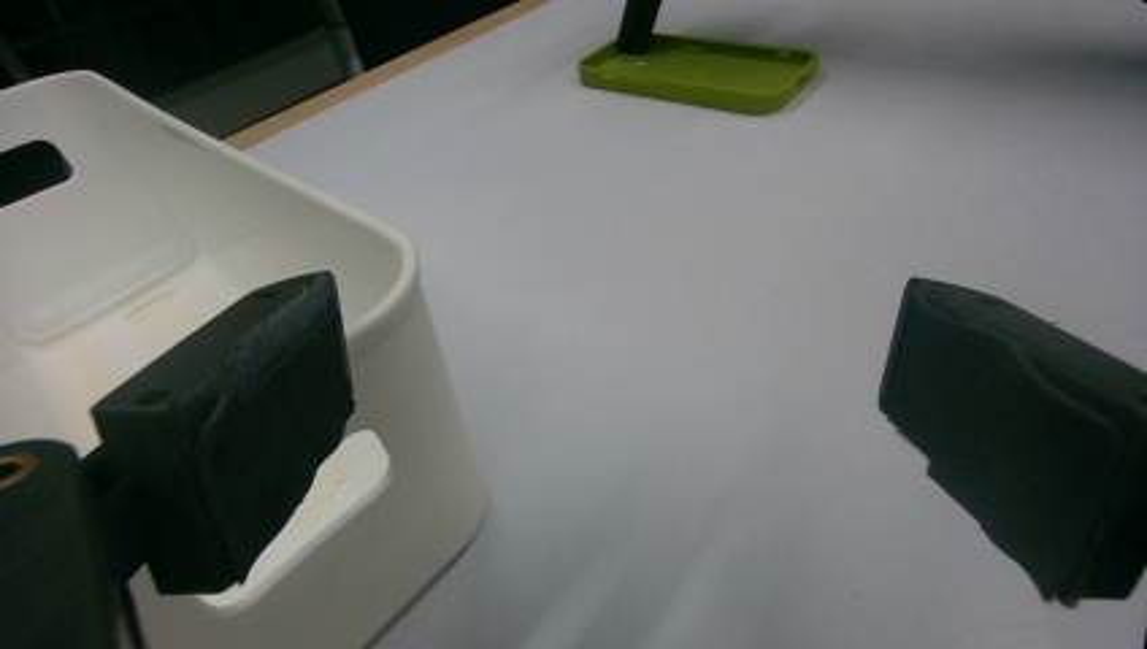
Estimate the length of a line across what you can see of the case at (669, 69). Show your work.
True size ≈ 15.7 cm
Edge pixels: (583, 60), (804, 84)
Size in pixels = √((804 − 583)² + (84 − 60)²) = 222 px
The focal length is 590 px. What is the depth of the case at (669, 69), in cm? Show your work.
Depth = focal length × true size ÷ size in pixels = 590 × 15.7 ÷ 222 = 41.7 cm
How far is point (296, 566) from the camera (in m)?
0.12
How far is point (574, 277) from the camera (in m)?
0.26
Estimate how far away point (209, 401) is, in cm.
6.1
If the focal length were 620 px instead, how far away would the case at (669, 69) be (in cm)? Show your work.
Depth = focal length × true size ÷ size in pixels = 620 × 15.7 ÷ 222 = 43.8 cm
